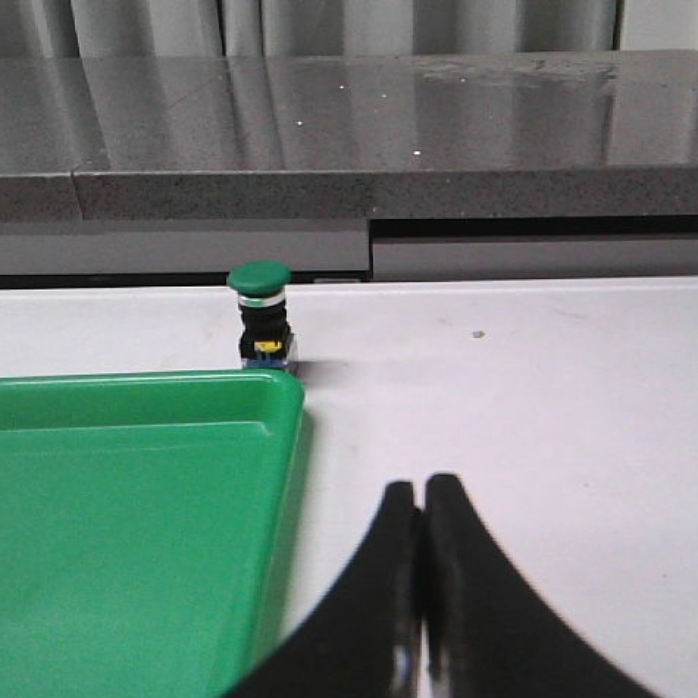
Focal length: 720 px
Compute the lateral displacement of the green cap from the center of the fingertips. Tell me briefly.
It comes to 4 inches left.

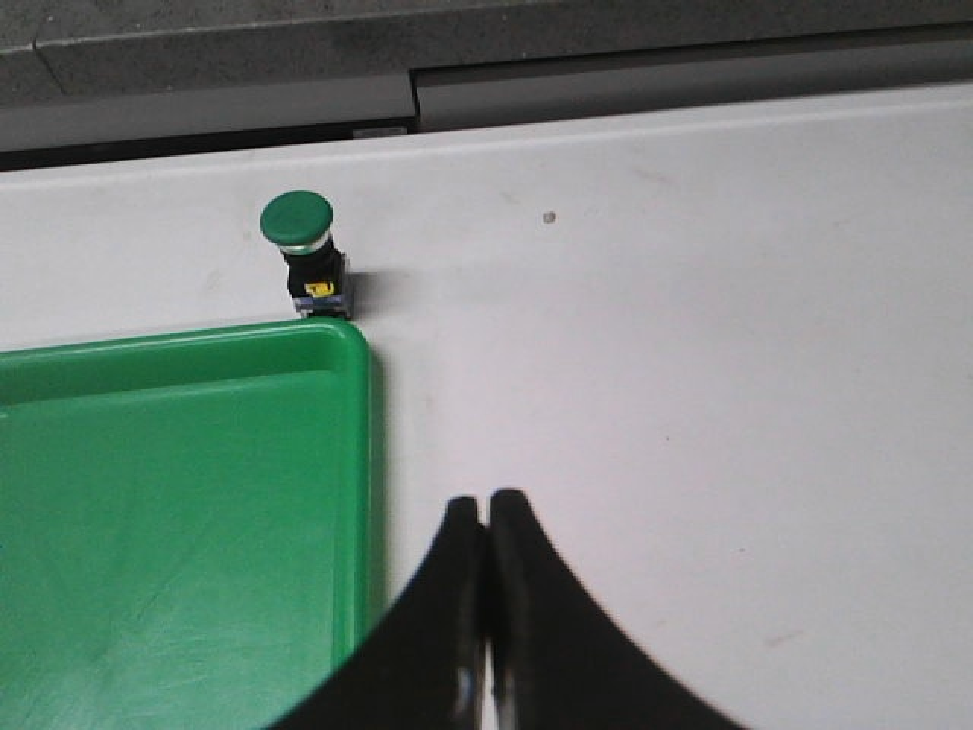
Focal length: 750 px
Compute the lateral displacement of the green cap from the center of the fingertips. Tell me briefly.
It comes to 4 inches left.

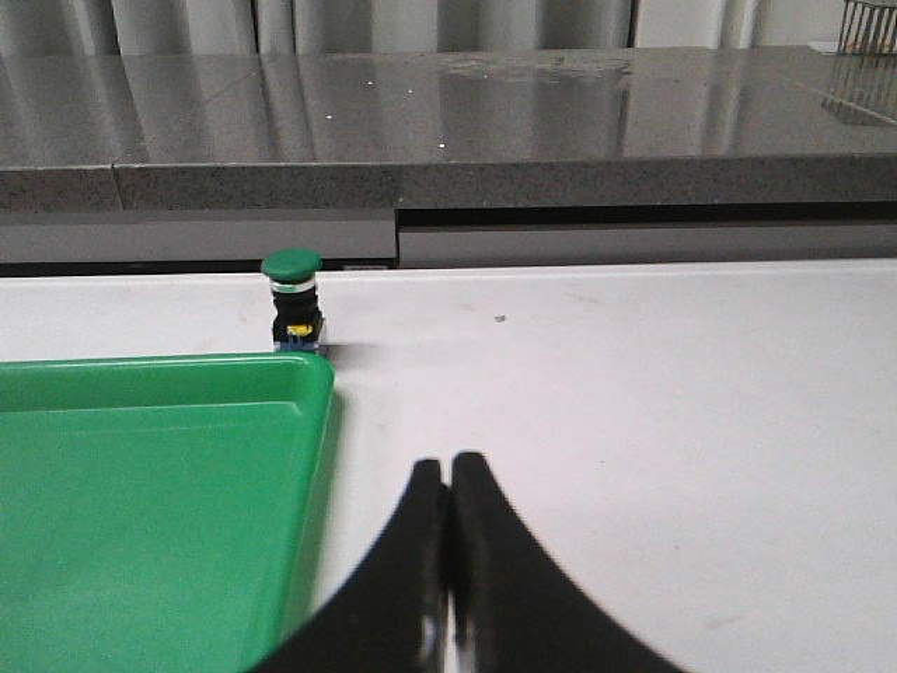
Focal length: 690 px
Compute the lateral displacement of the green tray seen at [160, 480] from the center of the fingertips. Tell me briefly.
It comes to 6 inches left.

